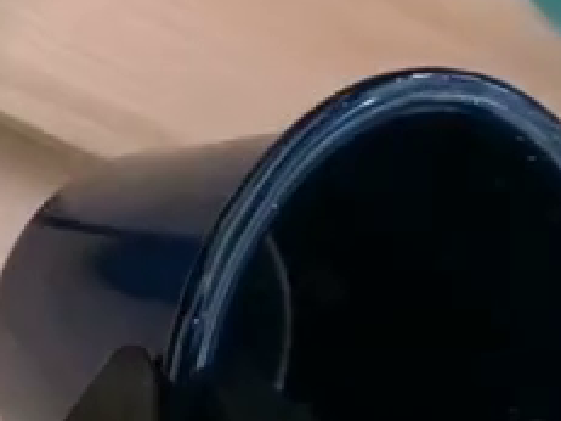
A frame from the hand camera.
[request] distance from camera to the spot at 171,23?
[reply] 24.3 cm
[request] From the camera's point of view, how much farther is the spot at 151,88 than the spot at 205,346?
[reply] 14.3 cm
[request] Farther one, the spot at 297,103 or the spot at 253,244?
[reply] The spot at 297,103
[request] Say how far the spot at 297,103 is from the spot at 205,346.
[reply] 16.9 cm
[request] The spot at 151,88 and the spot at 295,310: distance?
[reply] 9.2 cm
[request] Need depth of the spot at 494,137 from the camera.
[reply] 13.0 cm
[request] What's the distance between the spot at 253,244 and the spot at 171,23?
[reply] 16.0 cm
